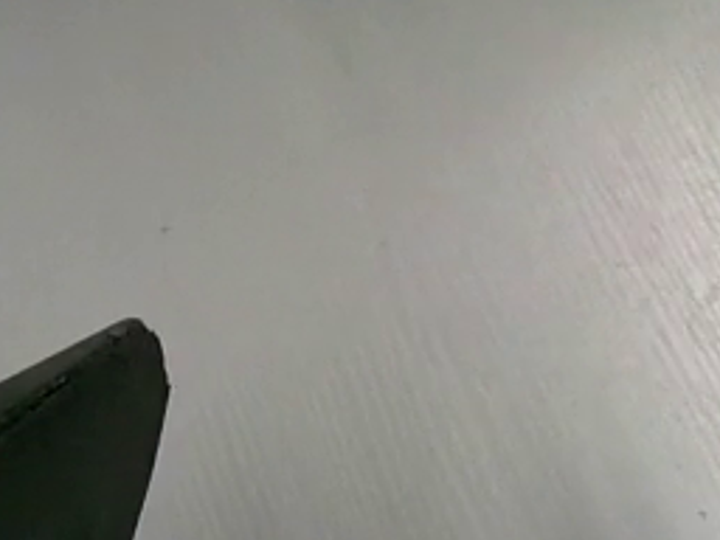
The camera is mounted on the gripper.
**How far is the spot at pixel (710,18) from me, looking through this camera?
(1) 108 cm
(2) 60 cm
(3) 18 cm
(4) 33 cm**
(4)

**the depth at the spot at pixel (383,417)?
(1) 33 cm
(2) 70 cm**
(1)

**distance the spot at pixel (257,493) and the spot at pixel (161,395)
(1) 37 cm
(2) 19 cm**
(2)

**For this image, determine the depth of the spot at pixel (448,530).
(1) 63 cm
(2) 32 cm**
(2)

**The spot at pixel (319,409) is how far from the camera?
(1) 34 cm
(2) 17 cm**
(1)

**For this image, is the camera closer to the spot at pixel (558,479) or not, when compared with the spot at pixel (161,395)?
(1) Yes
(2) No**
(2)

